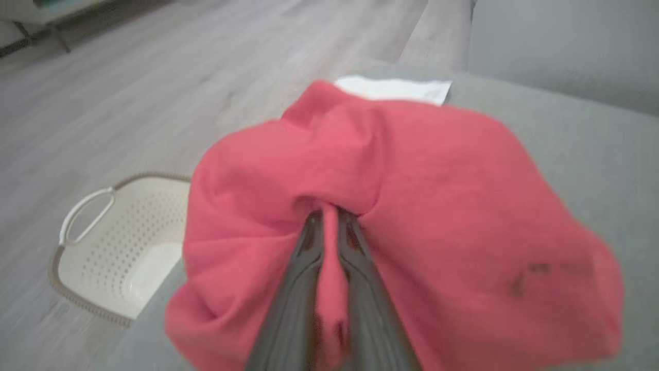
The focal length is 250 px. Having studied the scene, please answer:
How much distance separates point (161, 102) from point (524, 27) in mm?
1046

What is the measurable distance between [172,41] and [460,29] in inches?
55.23

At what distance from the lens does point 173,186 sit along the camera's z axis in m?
0.462

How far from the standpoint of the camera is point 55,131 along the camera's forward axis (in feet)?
2.602

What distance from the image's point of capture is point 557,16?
416 mm

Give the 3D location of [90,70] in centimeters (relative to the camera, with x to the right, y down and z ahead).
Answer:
(-102.5, -54.4, 102.5)

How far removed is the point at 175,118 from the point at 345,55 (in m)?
0.705

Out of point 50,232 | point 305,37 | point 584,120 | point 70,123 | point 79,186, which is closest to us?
point 584,120

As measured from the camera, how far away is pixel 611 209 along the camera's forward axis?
14.4cm

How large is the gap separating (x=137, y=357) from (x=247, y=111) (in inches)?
31.92

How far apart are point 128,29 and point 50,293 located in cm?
144.7

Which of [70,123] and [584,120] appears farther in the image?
[70,123]

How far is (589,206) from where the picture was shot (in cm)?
14.5

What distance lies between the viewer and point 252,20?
4.239ft

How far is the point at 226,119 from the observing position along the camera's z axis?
31.74 inches

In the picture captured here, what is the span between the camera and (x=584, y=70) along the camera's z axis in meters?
0.343

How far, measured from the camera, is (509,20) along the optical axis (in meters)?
0.518

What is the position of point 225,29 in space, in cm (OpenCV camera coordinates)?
(-52.2, -84.1, 123.3)

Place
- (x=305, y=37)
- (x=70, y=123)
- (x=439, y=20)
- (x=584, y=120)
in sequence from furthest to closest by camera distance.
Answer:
(x=439, y=20) > (x=305, y=37) > (x=70, y=123) > (x=584, y=120)

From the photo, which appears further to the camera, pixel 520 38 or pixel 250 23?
pixel 250 23

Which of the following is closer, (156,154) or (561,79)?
(561,79)

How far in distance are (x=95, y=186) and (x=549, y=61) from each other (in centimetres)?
102.0

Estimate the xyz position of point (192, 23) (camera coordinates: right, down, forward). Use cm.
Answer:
(-71.9, -91.2, 128.3)
